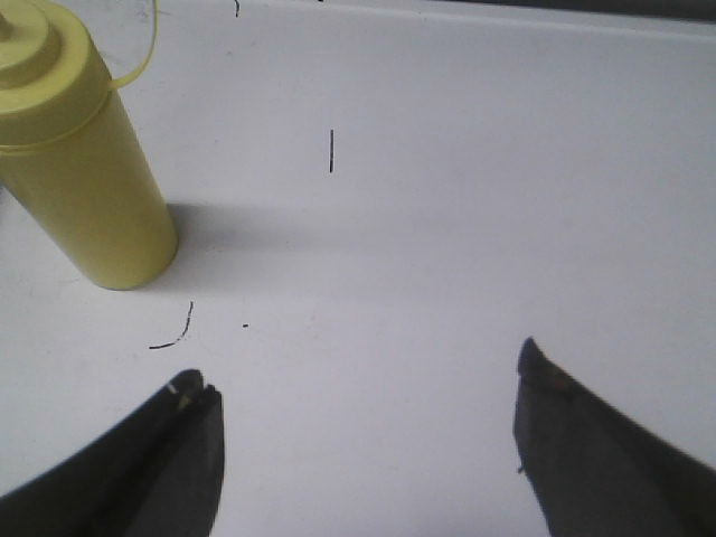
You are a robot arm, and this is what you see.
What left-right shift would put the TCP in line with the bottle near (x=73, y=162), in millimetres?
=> left: 120mm
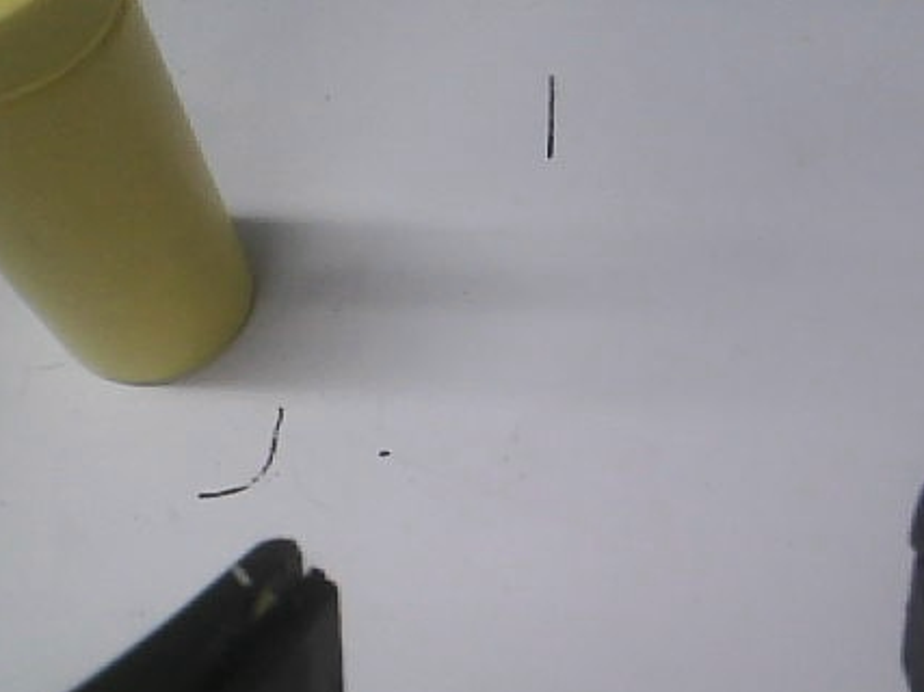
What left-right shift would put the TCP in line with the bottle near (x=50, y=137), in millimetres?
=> left: 120mm
